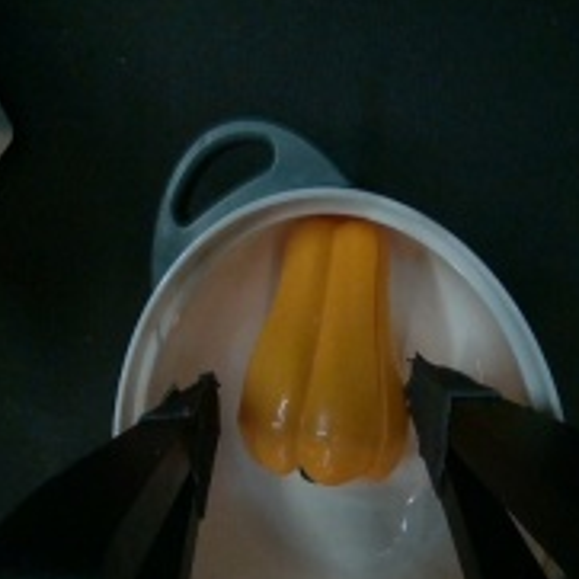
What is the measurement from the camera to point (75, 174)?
0.189 metres

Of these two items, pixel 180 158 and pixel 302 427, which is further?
pixel 180 158

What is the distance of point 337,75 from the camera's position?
16.2 cm

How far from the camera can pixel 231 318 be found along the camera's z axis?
14.9 cm

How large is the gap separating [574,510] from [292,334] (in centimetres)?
7.3

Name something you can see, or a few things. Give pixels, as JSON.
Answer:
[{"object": "squash", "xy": [327, 308]}]

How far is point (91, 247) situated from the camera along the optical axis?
19.0 cm

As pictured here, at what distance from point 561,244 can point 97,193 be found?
6.20 inches

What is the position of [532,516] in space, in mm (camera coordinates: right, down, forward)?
(42, 29, 84)

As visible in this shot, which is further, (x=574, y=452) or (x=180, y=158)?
(x=180, y=158)

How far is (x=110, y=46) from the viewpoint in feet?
0.592

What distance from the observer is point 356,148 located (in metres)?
0.162

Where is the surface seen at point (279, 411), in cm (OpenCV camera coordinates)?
(-0.2, 2.3, 12.7)

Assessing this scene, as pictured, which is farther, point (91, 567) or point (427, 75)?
point (427, 75)

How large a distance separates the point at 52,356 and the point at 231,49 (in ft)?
0.374

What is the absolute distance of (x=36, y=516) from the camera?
78 millimetres

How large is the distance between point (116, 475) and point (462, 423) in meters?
0.073

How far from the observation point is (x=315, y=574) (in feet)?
0.541
